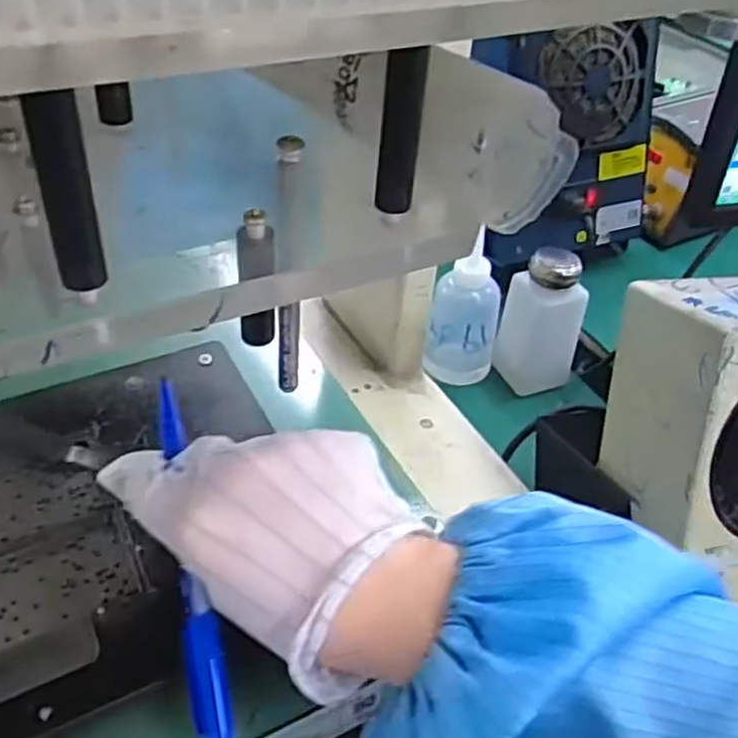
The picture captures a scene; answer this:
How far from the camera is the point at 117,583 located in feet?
1.055

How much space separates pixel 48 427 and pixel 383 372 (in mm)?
247

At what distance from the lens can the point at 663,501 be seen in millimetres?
410

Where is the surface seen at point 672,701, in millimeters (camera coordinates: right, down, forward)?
(99, 108, 249)

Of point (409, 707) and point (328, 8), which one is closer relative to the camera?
point (328, 8)

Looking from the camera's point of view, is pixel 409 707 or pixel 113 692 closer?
pixel 409 707

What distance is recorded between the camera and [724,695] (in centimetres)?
24.9

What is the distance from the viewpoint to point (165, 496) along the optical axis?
0.895 ft

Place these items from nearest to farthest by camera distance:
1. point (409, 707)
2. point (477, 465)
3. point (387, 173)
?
point (387, 173) → point (409, 707) → point (477, 465)

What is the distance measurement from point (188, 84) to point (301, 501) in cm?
14.3

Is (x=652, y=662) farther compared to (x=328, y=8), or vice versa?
(x=652, y=662)

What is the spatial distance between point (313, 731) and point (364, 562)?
0.350 feet

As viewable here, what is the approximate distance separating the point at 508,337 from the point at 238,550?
421 mm

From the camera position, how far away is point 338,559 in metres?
0.264

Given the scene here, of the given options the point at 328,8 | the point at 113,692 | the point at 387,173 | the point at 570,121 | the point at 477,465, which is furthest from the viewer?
the point at 570,121

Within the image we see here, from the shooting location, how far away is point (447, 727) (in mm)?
227

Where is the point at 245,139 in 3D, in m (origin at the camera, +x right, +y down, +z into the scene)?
(-0.041, -0.076, 0.252)

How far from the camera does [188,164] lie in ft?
0.819

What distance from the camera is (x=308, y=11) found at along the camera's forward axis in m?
0.120

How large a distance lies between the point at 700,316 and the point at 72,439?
0.313 metres

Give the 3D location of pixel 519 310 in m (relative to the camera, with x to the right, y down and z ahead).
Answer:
(0.122, -0.048, 0.615)

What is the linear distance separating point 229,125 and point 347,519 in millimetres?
141

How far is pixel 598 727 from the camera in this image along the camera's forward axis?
0.251m
